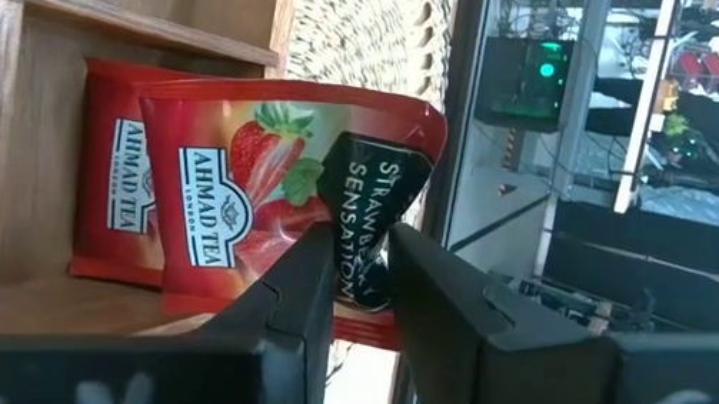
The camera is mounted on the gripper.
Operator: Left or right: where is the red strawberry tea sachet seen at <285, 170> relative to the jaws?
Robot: Going by the photo, left.
